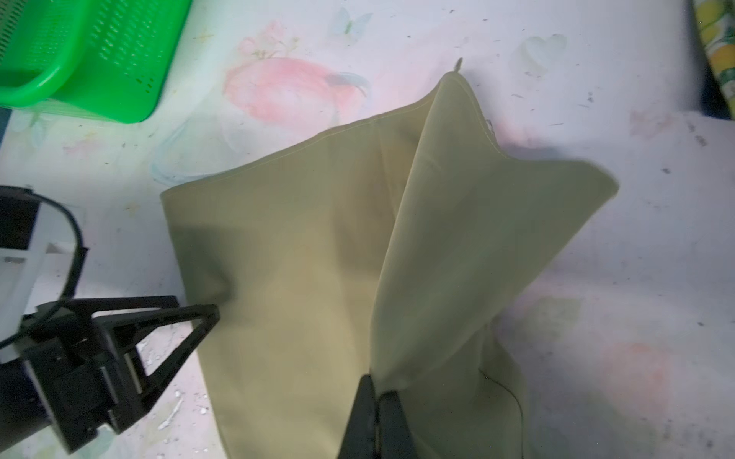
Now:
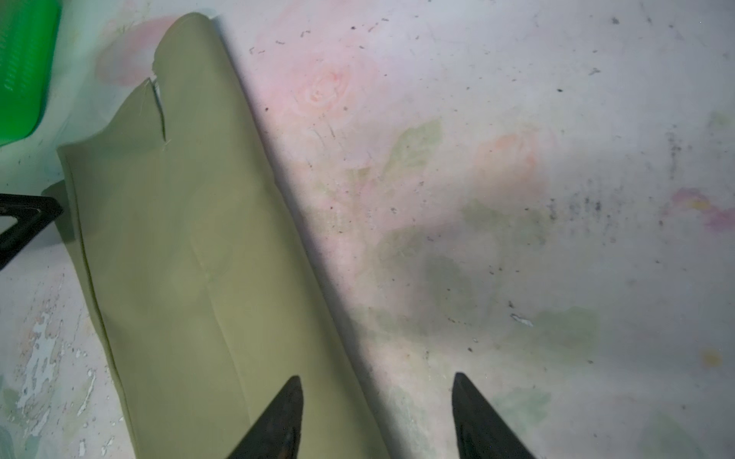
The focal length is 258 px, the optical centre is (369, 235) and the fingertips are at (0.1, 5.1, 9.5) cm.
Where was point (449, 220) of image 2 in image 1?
[568, 398]
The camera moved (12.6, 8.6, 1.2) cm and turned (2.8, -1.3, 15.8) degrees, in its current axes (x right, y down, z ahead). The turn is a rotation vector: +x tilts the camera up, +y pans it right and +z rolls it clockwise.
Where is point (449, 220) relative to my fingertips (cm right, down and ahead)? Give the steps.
In image 1: (568, 398)
Lens distortion: small
With the camera's turn undone = (568, 398) rotated by (-2.8, 1.3, -15.8) degrees = (624, 355)
Parallax in x = 624 − 449 = 175 px
Pixels from centre = 624 − 369 = 255 px
Depth = (focal length × move right − pixels from centre × move ahead) ÷ parallax = (258 × 12.6 − 255 × 1.2) ÷ 175 = (3250.8 − 306) ÷ 175 = 2944.8 ÷ 175 = 16.8 cm
Right of the camera = (x − centre x) × depth ÷ focal length = (449 − 369) × 16.8 ÷ 258 = 5.2 cm
Down from the camera = (y − centre y) × depth ÷ focal length = (220 − 235) × 16.8 ÷ 258 = -1.0 cm
Offset = (right, down, depth) − fingertips = (5.2, -1.0, 16.8) − (0.1, 5.1, 9.5) = (5.1, -6.1, 7.3) cm
If I closed now, would that point be between the fingertips? no
